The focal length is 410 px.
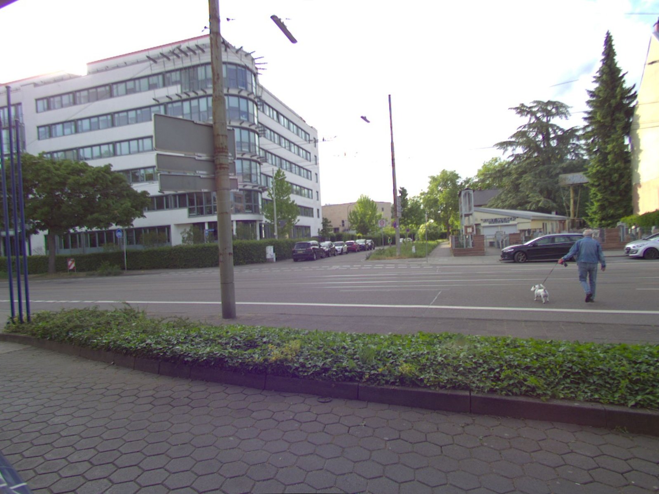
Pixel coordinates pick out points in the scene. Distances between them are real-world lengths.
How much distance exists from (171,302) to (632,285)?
546 inches

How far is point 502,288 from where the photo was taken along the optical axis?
1258 cm

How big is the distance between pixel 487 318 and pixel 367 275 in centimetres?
1128

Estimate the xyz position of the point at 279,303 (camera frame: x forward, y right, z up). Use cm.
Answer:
(1222, -153, -163)

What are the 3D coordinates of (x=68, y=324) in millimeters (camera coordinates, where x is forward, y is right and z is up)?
(6653, -4355, -1256)

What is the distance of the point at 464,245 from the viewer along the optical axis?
29.6m

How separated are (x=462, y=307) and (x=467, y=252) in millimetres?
19871

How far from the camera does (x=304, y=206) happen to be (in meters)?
66.1

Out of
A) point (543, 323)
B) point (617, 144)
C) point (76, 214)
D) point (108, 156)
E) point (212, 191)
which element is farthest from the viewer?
point (108, 156)

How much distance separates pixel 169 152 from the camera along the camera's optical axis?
28.3 ft

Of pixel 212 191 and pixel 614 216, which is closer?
pixel 212 191

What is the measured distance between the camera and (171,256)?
3244 cm

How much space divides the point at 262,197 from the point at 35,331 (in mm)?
44588

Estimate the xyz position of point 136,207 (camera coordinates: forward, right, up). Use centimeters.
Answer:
(3221, -1543, 307)

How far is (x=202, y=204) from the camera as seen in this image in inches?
1859

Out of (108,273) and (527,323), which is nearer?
(527,323)

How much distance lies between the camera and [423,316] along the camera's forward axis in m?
9.34

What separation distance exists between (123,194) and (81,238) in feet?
61.6

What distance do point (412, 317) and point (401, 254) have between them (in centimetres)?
2421

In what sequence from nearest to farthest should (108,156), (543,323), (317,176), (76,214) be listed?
(543,323) → (76,214) → (108,156) → (317,176)

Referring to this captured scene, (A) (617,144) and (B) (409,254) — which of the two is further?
(A) (617,144)

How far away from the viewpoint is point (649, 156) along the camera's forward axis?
34.9 metres

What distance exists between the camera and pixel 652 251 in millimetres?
22026
